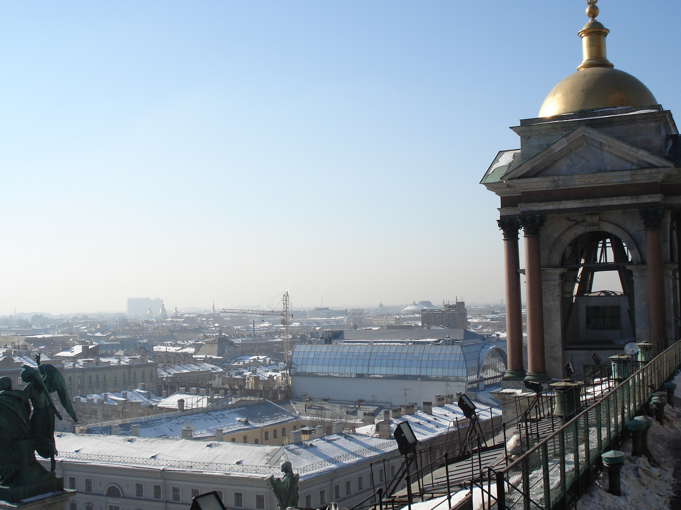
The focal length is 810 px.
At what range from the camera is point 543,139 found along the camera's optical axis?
28114mm

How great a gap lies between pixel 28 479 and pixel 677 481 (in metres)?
11.1

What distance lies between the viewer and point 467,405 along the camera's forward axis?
1762 cm

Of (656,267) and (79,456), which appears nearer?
(656,267)

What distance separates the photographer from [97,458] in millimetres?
56260

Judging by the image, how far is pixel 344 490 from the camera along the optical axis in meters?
52.3

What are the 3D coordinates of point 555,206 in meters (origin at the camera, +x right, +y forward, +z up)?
(7.24, 27.35, 1.62)

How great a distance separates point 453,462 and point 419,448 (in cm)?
4147

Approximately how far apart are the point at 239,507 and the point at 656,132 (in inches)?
1348

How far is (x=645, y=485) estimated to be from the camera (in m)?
13.1

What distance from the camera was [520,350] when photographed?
29111 millimetres

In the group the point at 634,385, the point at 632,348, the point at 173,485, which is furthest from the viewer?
the point at 173,485

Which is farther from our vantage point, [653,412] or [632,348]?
[632,348]

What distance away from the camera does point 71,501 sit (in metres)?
55.4

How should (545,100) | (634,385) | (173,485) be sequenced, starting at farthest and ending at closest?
1. (173,485)
2. (545,100)
3. (634,385)

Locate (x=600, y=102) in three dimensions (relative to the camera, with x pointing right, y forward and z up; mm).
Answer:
(8827, 27639, 5170)

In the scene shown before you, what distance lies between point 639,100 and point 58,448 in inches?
1882

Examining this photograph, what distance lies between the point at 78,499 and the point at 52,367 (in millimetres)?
44354

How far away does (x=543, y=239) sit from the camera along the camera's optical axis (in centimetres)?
2824

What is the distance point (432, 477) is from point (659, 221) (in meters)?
13.6

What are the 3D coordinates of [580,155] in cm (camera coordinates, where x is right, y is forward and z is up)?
(796, 2695, 331)

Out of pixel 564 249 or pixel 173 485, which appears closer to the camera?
pixel 564 249

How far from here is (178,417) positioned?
73489 mm
